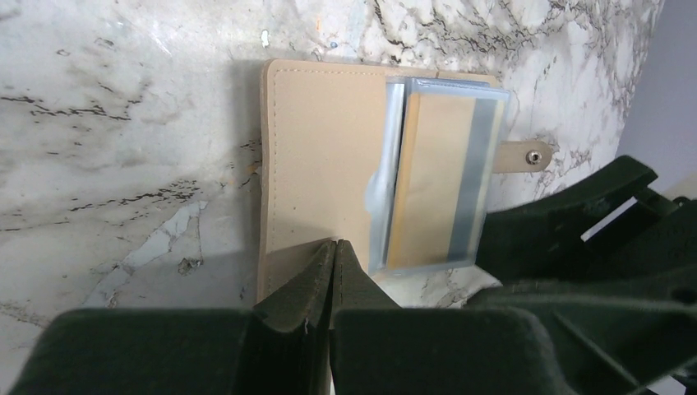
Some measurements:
Q1. How far does point (311,271) lie from the point of view of this shot? Use inches. A rough figure will do.
A1. The depth is 4 inches.

Q2. How far does point (272,84) lie from the point of view of this shot? Use inches. A rough figure will do.
A2. The depth is 4 inches.

Q3. How far does point (478,261) lie from the point of view of this shot? Use inches. A rough figure will do.
A3. The depth is 8 inches.

Q4. How far does point (158,295) lie from the point of view of this shot? Use inches. A rough figure will do.
A4. The depth is 4 inches.

Q5. How far does point (566,165) lie from the point of view of this shot? Use inches. A rough figure will do.
A5. The depth is 15 inches.

Q6. How far does point (429,93) lie from the point of view of this shot? Use inches. A rough figure will do.
A6. The depth is 6 inches.

Q7. Depth estimate for point (330,136), please. Use inches. A rough figure will do.
A7. I'd estimate 5 inches.

Q8. Kindly provide the distance between point (566,165) and point (429,93). Use inches. A rough figure will do.
A8. approx 12 inches

